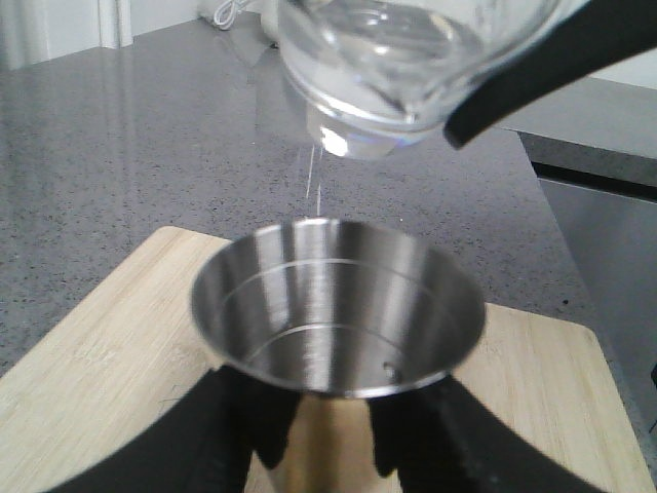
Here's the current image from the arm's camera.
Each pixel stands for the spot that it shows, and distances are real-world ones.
* **direct distance the spot at pixel (241, 356)–the spot at pixel (137, 377):** 12.9 cm
* **farther from viewpoint the spot at pixel (137, 377) vs the spot at pixel (454, 437):** The spot at pixel (137, 377)
* **d(the spot at pixel (454, 437), the spot at pixel (94, 267)):** 29.3 cm
* **the spot at pixel (438, 43) camera distance:** 9.8 cm
* **viewer distance to the spot at pixel (517, 39):** 8.9 cm
* **the spot at pixel (158, 406) to the spot at pixel (438, 43) dist:** 18.8 cm
